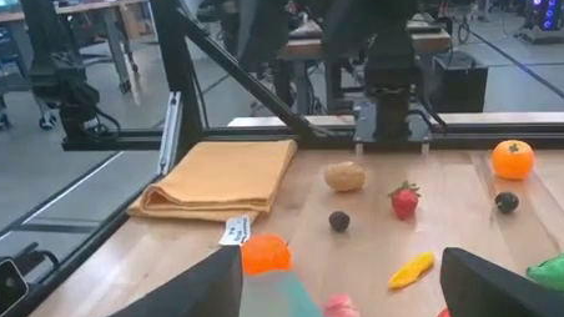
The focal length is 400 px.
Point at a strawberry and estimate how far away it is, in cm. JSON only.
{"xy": [403, 196], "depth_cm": 48.6}
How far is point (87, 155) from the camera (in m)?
3.05
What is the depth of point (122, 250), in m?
0.48
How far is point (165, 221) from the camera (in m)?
0.53
